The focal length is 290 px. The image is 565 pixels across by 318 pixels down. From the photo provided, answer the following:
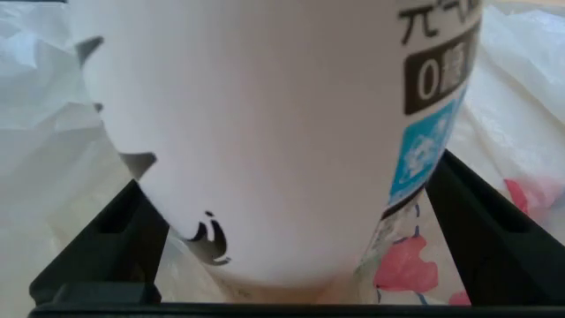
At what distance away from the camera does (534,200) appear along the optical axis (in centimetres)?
12.7

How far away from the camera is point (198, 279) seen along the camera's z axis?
161 millimetres

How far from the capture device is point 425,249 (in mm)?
166

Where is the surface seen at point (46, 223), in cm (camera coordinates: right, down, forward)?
(-17.9, 4.8, 22.1)

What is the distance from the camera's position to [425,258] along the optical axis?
0.165m

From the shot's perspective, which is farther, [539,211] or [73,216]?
[73,216]

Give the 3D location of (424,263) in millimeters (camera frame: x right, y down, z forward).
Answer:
(80, 58, 164)

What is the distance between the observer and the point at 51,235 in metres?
0.212

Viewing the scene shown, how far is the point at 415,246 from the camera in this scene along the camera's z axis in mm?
168

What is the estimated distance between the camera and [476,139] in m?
0.127

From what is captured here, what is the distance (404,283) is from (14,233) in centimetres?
27.3

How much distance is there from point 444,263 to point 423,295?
21mm

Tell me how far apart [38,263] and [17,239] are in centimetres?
3.6

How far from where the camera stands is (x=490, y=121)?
0.397 ft

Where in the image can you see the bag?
(53, 159)

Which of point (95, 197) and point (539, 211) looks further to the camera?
point (95, 197)

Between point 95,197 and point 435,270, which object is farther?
point 95,197

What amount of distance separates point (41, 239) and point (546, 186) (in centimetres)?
30.1

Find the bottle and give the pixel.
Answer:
[292, 132]
